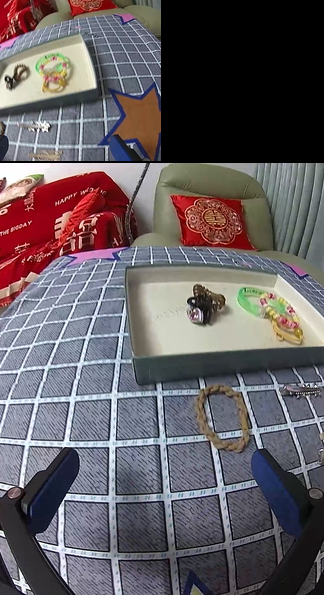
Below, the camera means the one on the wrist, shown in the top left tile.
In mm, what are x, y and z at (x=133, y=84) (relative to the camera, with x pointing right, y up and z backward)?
(105, -4, -221)

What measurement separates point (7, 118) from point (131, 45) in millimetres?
366

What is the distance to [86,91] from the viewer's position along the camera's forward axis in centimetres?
18.6

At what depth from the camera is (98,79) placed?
0.792 feet

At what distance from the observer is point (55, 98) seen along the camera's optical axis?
189mm

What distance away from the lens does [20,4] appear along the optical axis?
0.909m

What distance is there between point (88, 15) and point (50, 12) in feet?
2.318

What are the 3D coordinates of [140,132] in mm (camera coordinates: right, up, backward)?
(97, -74, -158)

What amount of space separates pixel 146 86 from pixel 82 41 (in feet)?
0.657

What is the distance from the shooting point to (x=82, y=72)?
26.2 centimetres

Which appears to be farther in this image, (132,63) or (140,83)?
(132,63)

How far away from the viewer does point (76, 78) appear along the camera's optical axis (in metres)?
0.254

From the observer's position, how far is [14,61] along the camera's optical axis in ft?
1.158

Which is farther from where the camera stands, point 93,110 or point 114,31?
point 114,31

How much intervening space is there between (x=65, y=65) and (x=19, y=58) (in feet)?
0.627

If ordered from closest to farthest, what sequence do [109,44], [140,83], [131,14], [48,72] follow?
1. [140,83]
2. [48,72]
3. [109,44]
4. [131,14]

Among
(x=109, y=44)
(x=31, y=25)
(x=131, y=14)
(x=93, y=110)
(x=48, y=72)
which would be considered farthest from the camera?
(x=31, y=25)

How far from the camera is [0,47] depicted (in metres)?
0.530

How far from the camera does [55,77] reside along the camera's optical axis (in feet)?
0.788

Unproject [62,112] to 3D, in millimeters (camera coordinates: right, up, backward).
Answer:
(-31, -56, -205)

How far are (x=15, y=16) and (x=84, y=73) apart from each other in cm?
89.6

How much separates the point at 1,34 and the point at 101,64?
1.238 metres

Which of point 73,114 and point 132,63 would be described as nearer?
point 73,114
